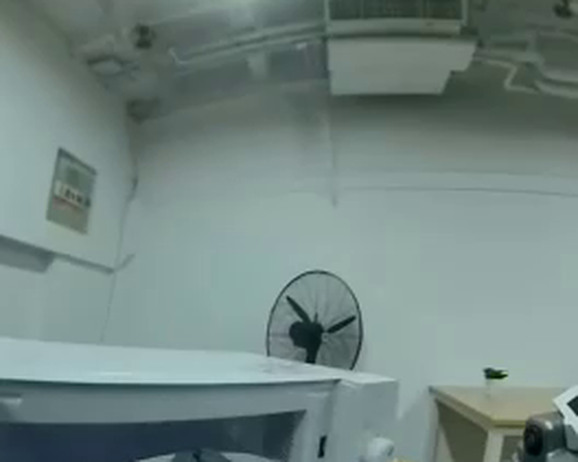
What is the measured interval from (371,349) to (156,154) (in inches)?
97.09

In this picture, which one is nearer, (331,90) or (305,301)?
(305,301)

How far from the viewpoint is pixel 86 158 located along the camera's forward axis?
2313 millimetres

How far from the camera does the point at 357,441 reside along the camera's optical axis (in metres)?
0.315

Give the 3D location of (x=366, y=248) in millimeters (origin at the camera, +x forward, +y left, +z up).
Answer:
(2444, -553, -118)

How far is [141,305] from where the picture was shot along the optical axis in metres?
2.492

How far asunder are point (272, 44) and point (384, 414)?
2.718 metres

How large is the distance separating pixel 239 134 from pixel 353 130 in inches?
36.97

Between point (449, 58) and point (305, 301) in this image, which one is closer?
point (305, 301)

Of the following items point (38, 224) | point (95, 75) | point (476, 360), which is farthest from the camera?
point (95, 75)

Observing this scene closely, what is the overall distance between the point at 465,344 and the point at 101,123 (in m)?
3.260

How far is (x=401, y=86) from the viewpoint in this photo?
8.480 ft

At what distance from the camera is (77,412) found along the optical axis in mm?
164

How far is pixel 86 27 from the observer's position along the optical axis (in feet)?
6.656

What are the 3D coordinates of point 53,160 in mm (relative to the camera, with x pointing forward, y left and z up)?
(1958, 1611, 566)

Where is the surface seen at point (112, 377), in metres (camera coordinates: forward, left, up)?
(0.198, 0.123, -0.105)

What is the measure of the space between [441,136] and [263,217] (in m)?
1.520

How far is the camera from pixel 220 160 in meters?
2.829

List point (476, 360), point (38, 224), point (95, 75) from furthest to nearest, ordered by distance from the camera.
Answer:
point (95, 75) → point (476, 360) → point (38, 224)

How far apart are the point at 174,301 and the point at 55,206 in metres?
1.173

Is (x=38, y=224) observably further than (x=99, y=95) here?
No

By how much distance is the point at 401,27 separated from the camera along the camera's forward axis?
6.860ft

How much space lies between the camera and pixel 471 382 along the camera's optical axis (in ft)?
6.812
